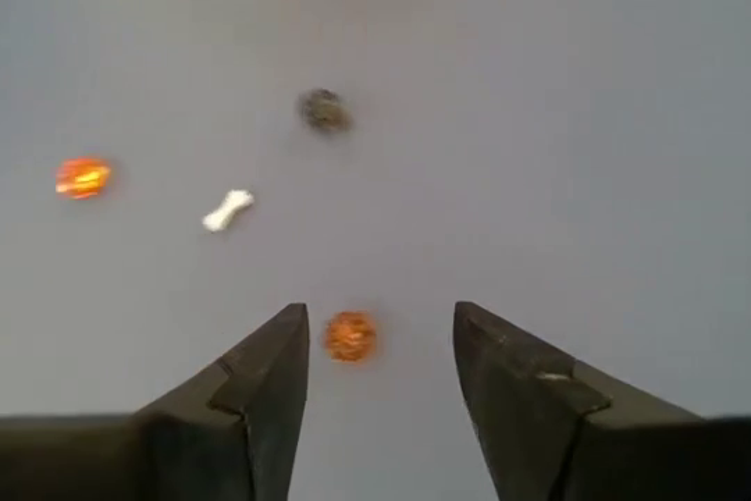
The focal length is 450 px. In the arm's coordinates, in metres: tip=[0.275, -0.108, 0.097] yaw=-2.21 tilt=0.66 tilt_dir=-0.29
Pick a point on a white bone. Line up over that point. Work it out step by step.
White bone: pixel (238, 201)
Where the gripper would land: (424, 340)
Offset right in the picture ≈ -0.092 m
Offset up in the picture ≈ 0.071 m
Picture right, in the arm's axes = (cos(yaw), sin(yaw)) = (cos(-2.21), sin(-2.21)) = (-0.597, -0.803)
Picture up, in the arm's axes = (-sin(yaw), cos(yaw)) = (0.803, -0.597)
Move = offset right × picture right + offset up × picture up = -0.092 × (-0.597, -0.803) + 0.071 × (0.803, -0.597) = (0.112, 0.031) m
Goal = tip + move = (0.275, -0.108) + (0.112, 0.031) = (0.387, -0.077) m
Distance to move = √(0.112² + 0.031²) = 0.116 m
Lined up before moving (within 0.02 m)? 0.116 ≥ 0.02, so no
